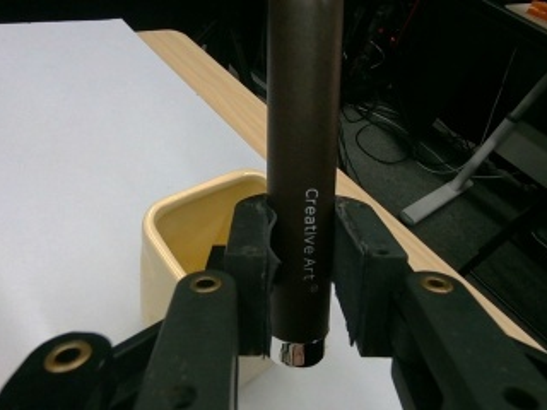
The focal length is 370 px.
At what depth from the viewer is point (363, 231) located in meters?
0.081

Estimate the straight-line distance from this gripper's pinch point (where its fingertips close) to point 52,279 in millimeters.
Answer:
216

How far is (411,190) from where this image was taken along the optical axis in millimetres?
1566

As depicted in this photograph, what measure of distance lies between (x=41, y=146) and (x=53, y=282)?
145 mm

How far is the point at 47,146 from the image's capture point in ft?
1.088

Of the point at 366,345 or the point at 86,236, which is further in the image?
the point at 86,236

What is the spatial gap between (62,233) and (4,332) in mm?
79

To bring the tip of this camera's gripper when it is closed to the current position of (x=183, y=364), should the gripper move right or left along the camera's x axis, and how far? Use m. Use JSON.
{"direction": "left", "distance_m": 0.020}

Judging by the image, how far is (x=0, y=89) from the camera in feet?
1.197

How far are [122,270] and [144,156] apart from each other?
0.129 m

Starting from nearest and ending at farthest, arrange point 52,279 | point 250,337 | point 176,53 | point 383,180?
point 250,337 → point 52,279 → point 176,53 → point 383,180

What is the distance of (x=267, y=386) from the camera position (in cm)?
24.1

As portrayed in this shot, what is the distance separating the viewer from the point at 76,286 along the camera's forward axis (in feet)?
0.828

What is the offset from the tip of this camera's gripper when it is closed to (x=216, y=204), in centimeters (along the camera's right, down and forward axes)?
(-4.0, -0.7, 9.9)

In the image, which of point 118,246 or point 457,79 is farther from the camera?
point 457,79

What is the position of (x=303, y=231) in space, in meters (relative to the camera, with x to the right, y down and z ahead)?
(0.007, 0.006, 0.088)

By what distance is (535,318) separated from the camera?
1.243 meters

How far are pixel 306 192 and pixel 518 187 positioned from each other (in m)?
1.968

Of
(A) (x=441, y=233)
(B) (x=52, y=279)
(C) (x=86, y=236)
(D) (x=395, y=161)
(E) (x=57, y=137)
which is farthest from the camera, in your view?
(D) (x=395, y=161)

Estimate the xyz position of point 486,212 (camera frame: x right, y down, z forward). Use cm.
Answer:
(90.6, 3.2, 158.4)

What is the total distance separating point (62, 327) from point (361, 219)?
22.5 centimetres

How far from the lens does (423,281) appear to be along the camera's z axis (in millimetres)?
70

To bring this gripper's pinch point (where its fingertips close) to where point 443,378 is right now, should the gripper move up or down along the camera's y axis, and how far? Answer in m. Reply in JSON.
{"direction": "down", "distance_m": 0.018}

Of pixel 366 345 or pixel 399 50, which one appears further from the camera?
pixel 399 50

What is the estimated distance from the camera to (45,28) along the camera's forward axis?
0.459m

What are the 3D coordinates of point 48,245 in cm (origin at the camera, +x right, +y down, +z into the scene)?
(-16.4, 2.9, 26.8)

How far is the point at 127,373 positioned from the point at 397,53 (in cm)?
199.1
